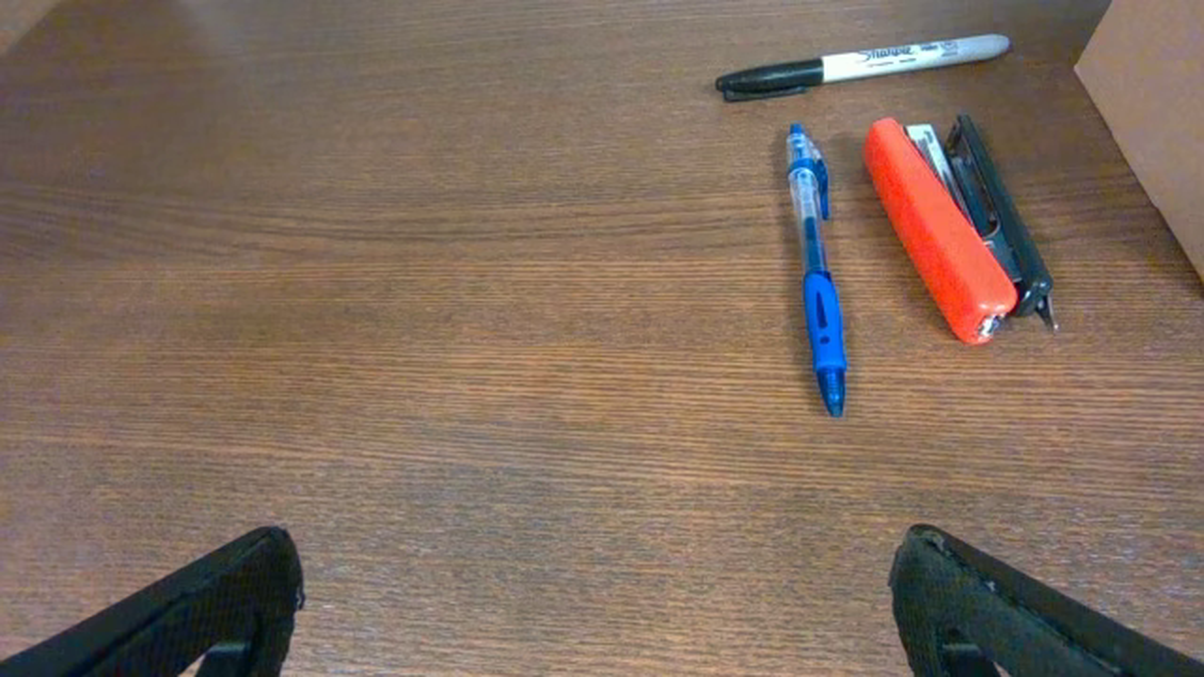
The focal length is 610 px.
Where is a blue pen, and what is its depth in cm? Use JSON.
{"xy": [809, 170], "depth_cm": 26.0}
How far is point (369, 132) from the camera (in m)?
0.338
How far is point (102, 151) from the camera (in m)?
0.369
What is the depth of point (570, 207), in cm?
28.3
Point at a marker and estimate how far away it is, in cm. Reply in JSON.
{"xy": [783, 78], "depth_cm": 29.6}
